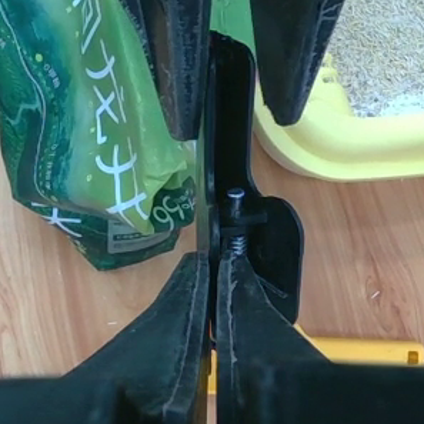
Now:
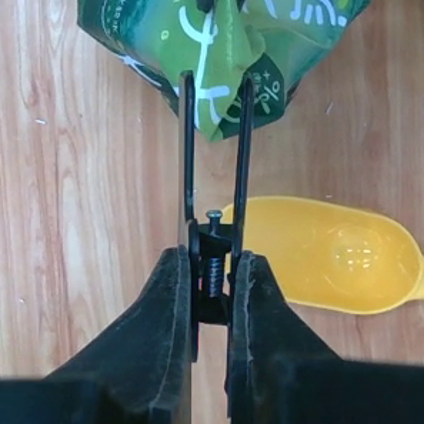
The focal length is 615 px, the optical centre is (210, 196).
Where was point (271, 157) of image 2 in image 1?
hidden
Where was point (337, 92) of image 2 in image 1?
hidden
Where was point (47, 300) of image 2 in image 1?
out of view
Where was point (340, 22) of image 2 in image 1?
hidden
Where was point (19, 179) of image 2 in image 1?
out of view
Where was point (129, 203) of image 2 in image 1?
[61, 344]
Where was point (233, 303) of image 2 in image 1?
on the gripper
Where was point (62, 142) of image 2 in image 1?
out of view
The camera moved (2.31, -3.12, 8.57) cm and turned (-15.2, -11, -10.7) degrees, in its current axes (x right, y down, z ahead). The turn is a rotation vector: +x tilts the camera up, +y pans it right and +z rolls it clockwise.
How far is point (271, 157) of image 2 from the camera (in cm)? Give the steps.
In image 1: hidden, so can't triangulate
Estimated depth ≈ 37.6 cm
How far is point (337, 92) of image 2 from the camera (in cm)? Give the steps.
In image 1: hidden, so can't triangulate
Estimated depth ≈ 37.6 cm
